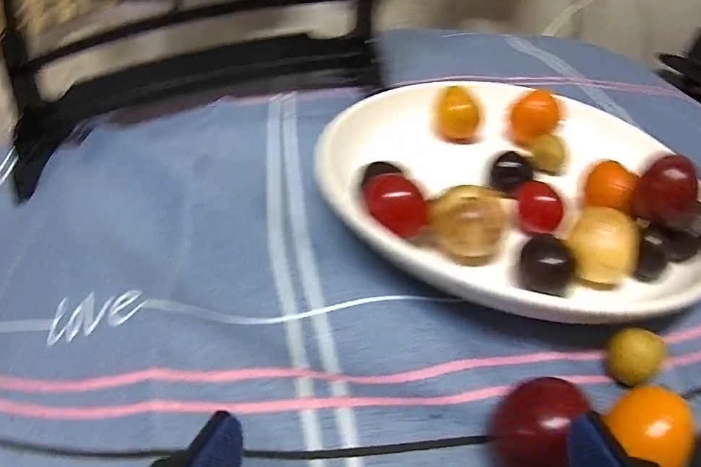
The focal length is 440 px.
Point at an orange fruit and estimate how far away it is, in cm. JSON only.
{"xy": [650, 421], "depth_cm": 13.0}
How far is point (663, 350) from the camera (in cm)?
16.9
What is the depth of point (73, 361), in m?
0.165
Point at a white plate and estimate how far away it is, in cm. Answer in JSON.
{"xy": [390, 125], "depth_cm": 29.7}
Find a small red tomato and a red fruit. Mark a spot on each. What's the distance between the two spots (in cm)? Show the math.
Small red tomato: pixel (394, 199), depth ≈ 19.7 cm
Red fruit: pixel (530, 424), depth ≈ 13.1 cm
Offset in the image plane ≈ 9.4 cm
Depth offset = 19.7 - 13.1 = 6.6 cm
Distance = √(offset in the image plane² + depth offset²) = √(9.4² + 6.6²) = 11.5 cm
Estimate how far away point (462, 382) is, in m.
0.176
